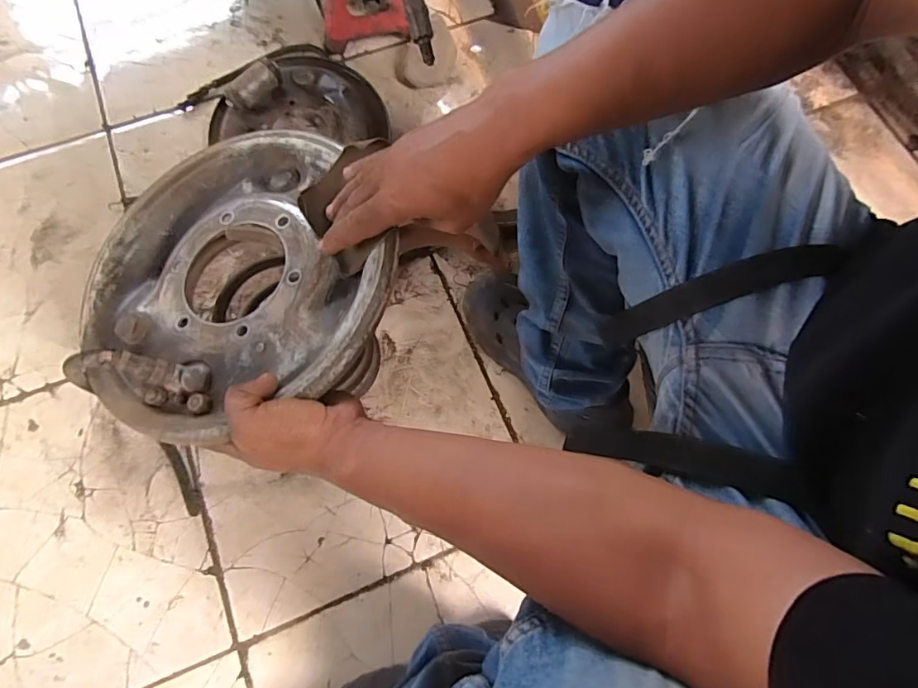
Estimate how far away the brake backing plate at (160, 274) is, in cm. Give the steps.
Opposite edges: (85, 290), (391, 290)
Physical size: about 24.2 cm
Apparent size = 391 - 85 = 306 px
Focal length: about 500 px
Depth = focal length * physical size / apparent size = 500 * 24.2 / 306 = 39.5 cm
